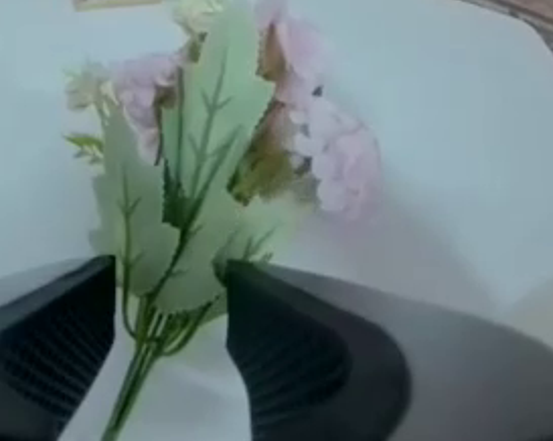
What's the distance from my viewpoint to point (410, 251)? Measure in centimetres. 18.0
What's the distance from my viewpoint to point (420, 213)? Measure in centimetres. 19.0
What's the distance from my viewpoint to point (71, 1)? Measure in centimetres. 23.7
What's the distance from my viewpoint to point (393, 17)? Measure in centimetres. 28.7
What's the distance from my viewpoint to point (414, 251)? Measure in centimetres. 18.1
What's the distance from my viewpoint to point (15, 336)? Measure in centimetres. 5.1
